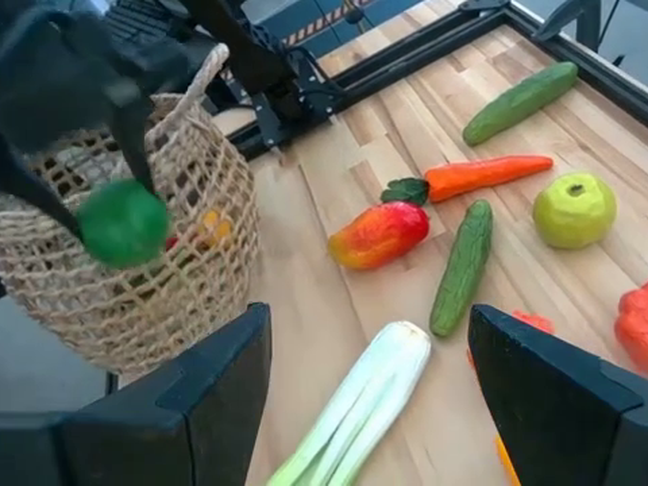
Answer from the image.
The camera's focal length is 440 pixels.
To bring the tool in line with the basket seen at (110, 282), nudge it left.
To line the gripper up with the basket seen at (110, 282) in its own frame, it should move 23.8 cm to the left and 13.3 cm down.
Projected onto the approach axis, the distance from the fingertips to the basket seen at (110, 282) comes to 30.2 cm.
